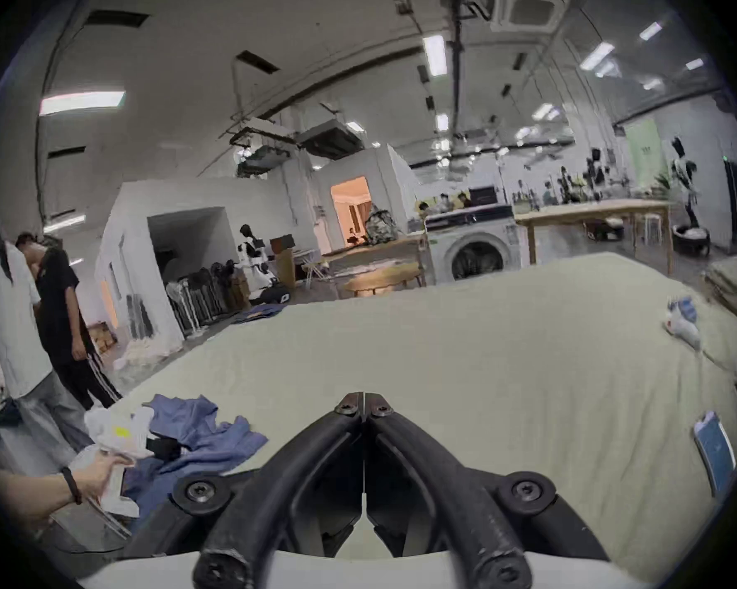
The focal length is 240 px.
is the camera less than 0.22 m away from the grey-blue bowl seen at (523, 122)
I can't see the grey-blue bowl here.
